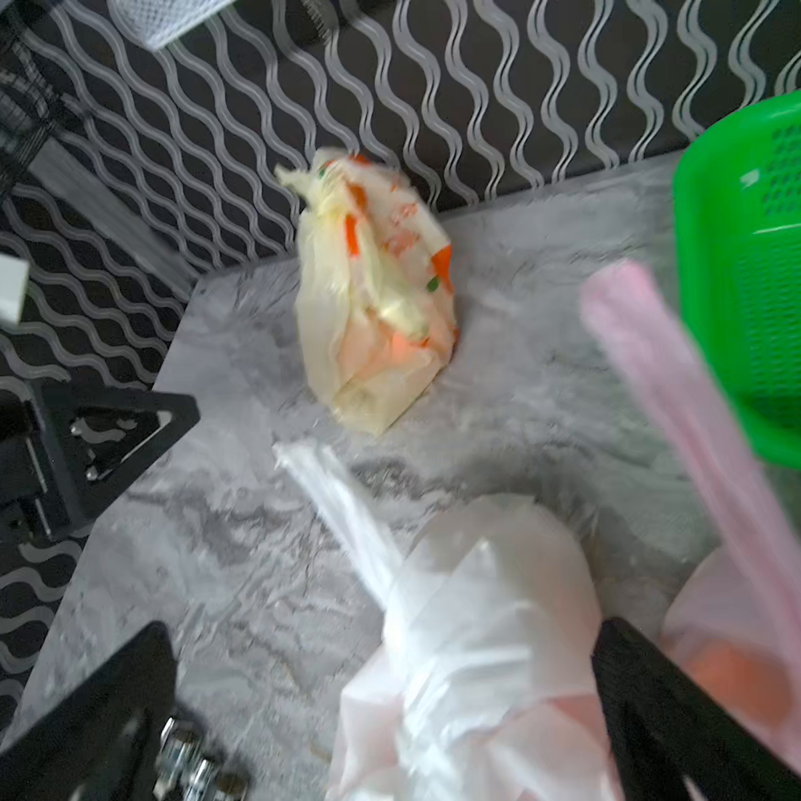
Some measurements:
The yellowish bag at x=375, y=296 — how wide is it in reality in cm?
14.3
Which is farther away in this picture, the yellowish bag at x=375, y=296 or the white bag at x=472, y=719?
yellowish bag
